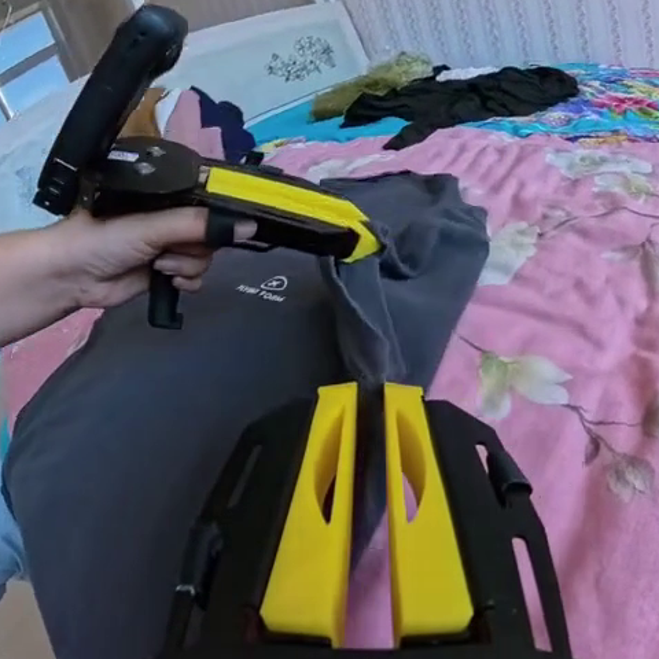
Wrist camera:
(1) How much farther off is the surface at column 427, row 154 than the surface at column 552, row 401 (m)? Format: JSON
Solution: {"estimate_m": 0.319}
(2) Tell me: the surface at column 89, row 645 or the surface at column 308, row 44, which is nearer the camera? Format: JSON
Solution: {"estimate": "surface at column 89, row 645"}
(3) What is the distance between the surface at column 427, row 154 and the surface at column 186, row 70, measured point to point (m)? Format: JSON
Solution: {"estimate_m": 1.188}
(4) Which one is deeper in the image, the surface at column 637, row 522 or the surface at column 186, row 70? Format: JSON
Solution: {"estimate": "surface at column 186, row 70"}
